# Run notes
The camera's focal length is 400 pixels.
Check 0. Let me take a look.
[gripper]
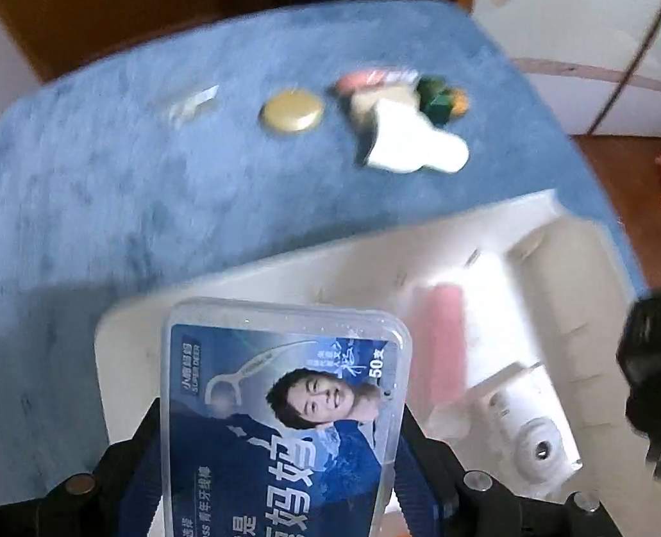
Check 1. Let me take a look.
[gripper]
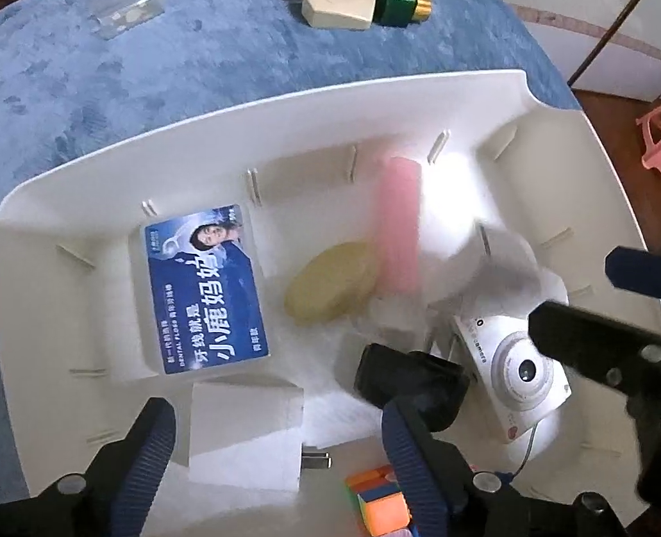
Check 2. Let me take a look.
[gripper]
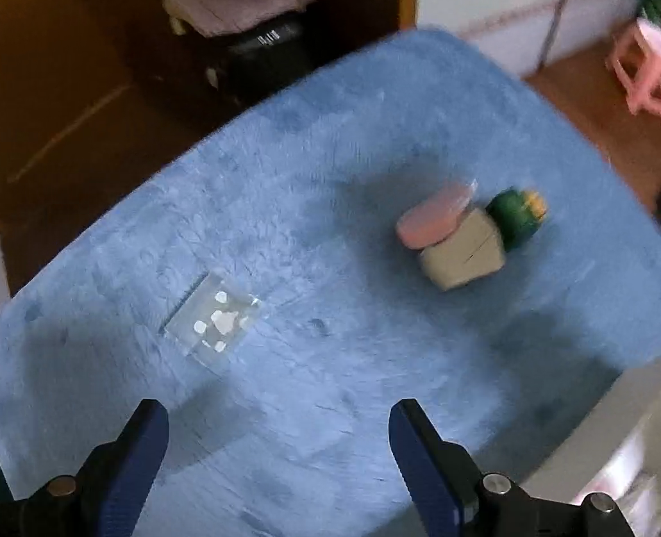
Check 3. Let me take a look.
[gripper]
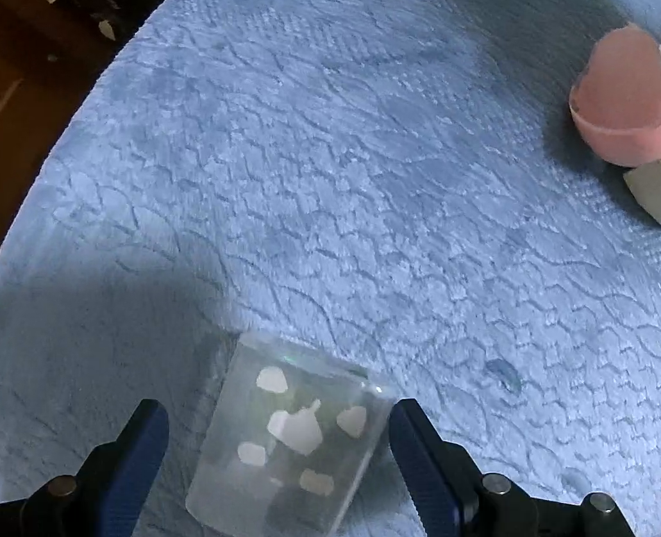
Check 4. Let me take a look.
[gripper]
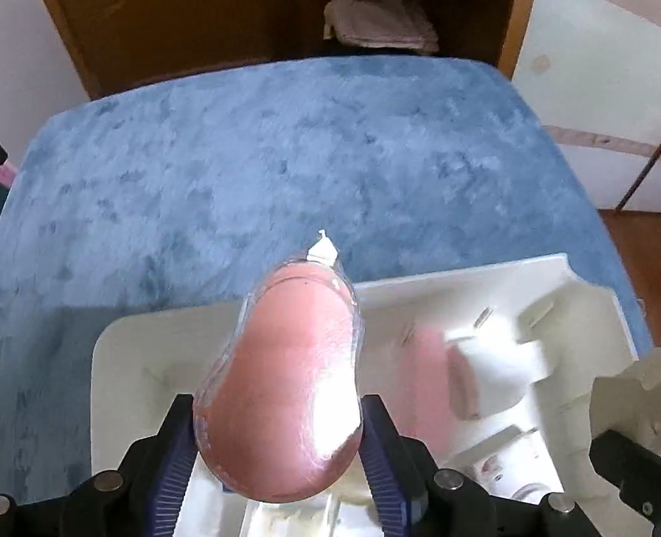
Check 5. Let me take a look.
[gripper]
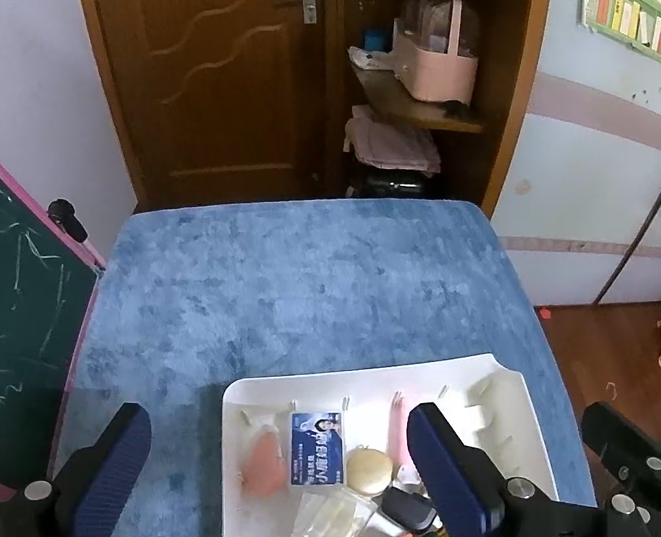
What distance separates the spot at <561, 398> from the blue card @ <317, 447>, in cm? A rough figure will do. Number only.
33
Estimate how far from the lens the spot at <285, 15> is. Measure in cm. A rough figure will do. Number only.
110
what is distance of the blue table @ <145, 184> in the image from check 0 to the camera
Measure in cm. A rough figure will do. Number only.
30
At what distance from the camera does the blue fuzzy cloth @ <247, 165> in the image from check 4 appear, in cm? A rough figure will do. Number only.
35
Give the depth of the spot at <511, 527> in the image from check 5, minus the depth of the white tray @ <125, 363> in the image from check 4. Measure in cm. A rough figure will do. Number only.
-13
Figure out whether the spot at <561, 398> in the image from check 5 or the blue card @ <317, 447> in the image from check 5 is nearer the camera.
blue card @ <317, 447> in the image from check 5
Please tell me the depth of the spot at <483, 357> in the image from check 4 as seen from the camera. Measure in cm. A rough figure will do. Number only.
24
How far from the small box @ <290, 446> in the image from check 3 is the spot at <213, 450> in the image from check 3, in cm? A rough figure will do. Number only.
3
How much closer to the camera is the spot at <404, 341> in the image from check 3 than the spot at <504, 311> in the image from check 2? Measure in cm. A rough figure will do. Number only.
14
